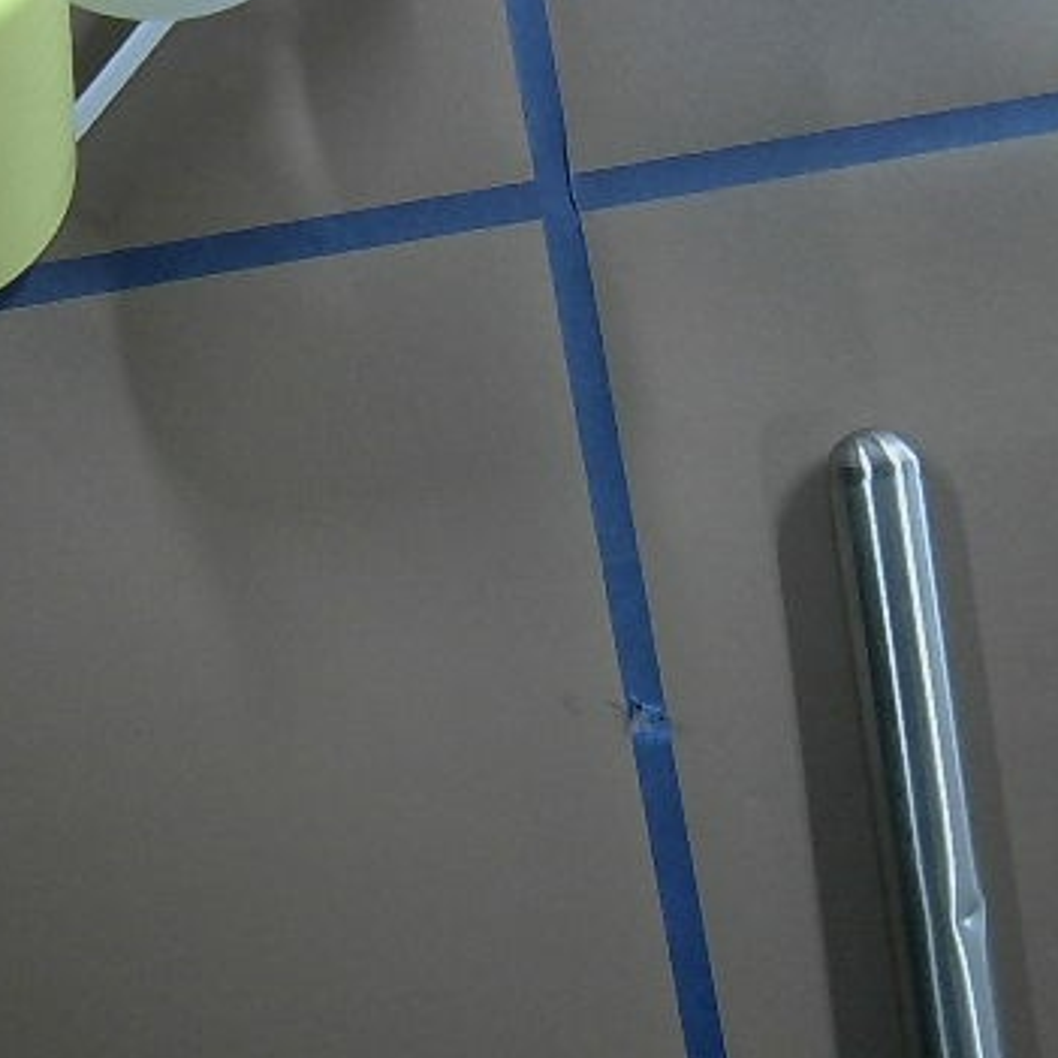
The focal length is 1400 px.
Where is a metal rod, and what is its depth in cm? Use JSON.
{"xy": [875, 468], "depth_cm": 33.7}
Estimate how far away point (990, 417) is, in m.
0.35
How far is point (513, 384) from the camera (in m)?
0.35
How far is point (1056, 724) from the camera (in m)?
0.36
